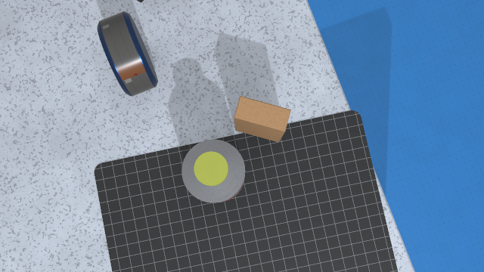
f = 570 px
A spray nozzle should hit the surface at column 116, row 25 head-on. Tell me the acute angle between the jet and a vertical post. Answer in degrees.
Approximately 29 deg

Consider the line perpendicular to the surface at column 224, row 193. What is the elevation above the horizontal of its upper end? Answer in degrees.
Approximately 33 deg

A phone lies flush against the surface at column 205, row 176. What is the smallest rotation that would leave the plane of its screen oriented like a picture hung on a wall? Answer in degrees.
Approximately 90 deg

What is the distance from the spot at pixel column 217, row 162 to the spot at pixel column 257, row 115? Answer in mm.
Approximately 66 mm

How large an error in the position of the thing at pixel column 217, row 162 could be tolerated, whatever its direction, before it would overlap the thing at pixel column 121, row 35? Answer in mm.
Approximately 82 mm

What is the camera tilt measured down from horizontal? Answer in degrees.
Approximately 84 deg

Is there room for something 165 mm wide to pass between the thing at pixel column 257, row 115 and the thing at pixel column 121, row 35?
No

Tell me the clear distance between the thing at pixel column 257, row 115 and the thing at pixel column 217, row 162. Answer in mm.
Approximately 23 mm

